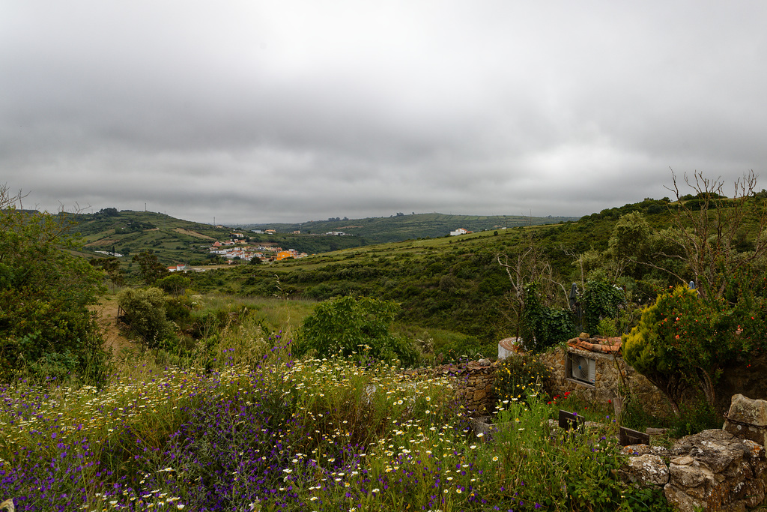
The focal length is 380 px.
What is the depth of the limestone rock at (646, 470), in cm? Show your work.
Edge pixels: (623, 470), (668, 470)
Actual span ~ 33.0 cm
Span in pixels = 668 - 623 = 45 px
Distance from the camera = focal length * actual span / span in pixels = 380 * 33.0 / 45 = 278.7 cm
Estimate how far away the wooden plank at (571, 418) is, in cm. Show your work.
Edge pixels: (558, 420), (585, 420)
Actual span ~ 25.3 cm
Span in pixels = 585 - 558 = 27 px
Distance from the camera = focal length * actual span / span in pixels = 380 * 25.3 / 27 = 356.1 cm
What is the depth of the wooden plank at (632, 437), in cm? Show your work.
Edge pixels: (619, 436), (649, 436)
Actual span ~ 28.3 cm
Span in pixels = 649 - 619 = 30 px
Distance from the camera = focal length * actual span / span in pixels = 380 * 28.3 / 30 = 358.5 cm
